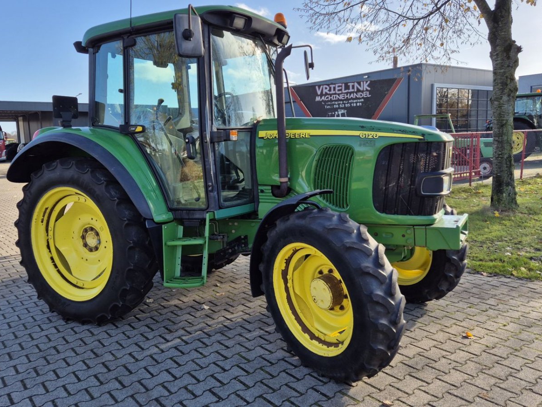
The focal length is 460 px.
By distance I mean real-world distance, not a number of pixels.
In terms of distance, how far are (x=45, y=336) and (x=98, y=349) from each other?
56 cm

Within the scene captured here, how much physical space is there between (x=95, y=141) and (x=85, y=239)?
2.96 feet

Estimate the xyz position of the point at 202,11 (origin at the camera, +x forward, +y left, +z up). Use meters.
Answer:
(3.30, 0.50, 1.38)

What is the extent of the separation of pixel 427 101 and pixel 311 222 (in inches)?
892

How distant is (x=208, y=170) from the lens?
3547mm

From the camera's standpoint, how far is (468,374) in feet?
9.79

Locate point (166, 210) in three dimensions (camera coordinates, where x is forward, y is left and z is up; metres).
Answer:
(3.62, 0.83, -0.06)

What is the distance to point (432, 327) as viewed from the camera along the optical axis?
12.1 feet

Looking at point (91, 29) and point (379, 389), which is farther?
point (91, 29)

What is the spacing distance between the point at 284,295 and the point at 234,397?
0.73 m

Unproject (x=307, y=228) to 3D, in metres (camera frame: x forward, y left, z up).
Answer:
(2.84, -0.22, -0.15)

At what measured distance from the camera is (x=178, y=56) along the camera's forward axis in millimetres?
3217

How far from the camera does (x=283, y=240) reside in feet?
9.78

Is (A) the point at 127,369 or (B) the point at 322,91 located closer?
(A) the point at 127,369

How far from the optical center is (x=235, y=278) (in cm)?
503

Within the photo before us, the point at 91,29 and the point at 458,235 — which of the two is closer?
the point at 458,235

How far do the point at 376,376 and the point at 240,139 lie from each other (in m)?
1.97

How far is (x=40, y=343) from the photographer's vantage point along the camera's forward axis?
3464mm

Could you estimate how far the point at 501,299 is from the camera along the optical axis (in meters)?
4.32

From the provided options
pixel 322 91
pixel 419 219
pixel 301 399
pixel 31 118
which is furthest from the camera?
pixel 31 118

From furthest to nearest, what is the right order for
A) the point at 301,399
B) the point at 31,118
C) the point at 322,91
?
the point at 31,118, the point at 322,91, the point at 301,399

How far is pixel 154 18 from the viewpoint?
3493 mm

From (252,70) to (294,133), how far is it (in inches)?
28.5
